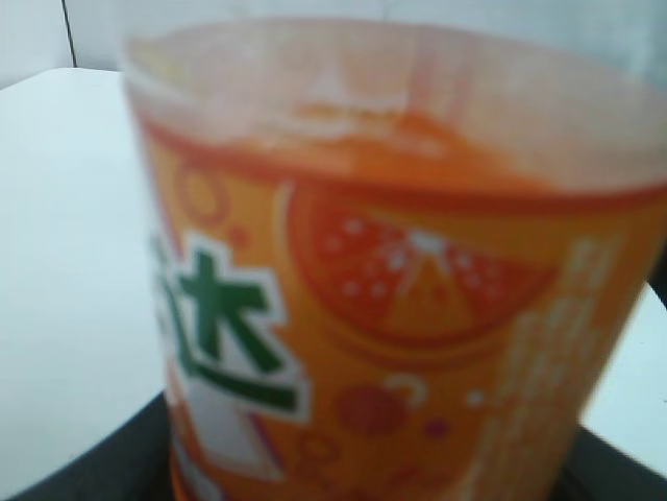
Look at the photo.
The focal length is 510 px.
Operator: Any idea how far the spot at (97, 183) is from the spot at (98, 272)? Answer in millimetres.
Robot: about 125 mm
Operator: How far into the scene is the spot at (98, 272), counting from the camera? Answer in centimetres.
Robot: about 30.3 cm
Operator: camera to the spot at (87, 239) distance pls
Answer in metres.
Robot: about 0.333 m
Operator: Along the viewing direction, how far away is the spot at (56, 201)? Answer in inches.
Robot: about 14.7 in
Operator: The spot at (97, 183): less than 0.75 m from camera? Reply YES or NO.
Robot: YES
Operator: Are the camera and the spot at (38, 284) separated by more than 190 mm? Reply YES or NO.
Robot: YES
